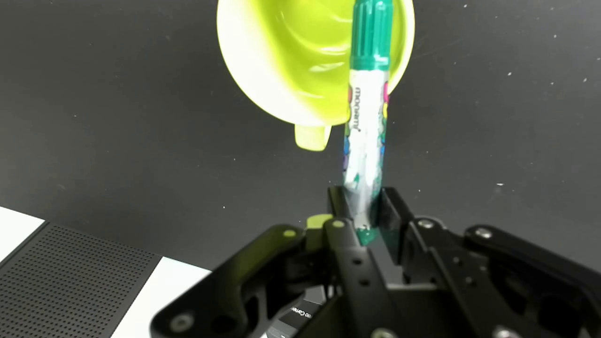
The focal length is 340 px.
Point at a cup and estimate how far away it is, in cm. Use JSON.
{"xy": [284, 36], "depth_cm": 19.6}
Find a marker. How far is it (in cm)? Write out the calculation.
Pixel: (368, 95)
Edges: (349, 120), (385, 122)
Size in pixels = sqrt((385 - 349)**2 + (122 - 120)**2) = 36 px
True size ~ 1.6 cm
Depth = focal length * true size / size in pixels = 340 * 1.6 / 36 = 15.1 cm
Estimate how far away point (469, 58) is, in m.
0.228
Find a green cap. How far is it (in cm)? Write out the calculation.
Pixel: (372, 28)
Edges: (352, 33), (390, 35)
Size in pixels = sqrt((390 - 352)**2 + (35 - 33)**2) = 38 px
True size ~ 1.6 cm
Depth = focal length * true size / size in pixels = 340 * 1.6 / 38 = 14.3 cm
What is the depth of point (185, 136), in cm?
32.2
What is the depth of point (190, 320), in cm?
8.2
